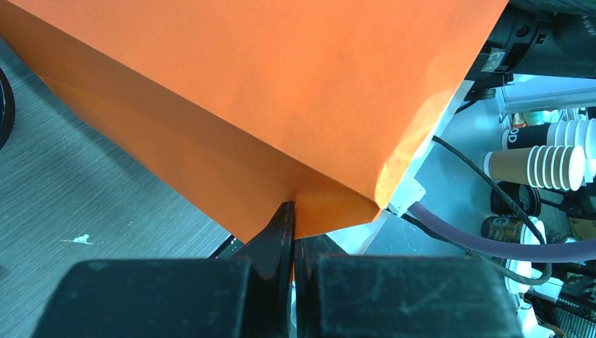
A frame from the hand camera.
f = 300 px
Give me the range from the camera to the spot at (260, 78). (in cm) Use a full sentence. From where the picture was taken, the spot at (260, 78) is about 10.9 cm away.
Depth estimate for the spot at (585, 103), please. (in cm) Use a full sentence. From the lens, the spot at (585, 103) is about 64.1 cm away.
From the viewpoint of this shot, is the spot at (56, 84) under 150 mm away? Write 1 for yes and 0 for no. 0
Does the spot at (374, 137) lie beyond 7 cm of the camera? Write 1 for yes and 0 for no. 1
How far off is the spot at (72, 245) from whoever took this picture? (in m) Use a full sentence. Measured from the camera, the spot at (72, 245) is 0.258 m away.
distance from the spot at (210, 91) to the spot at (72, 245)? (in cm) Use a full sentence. Going straight from the spot at (210, 91) to the spot at (72, 245) covers 23.6 cm.
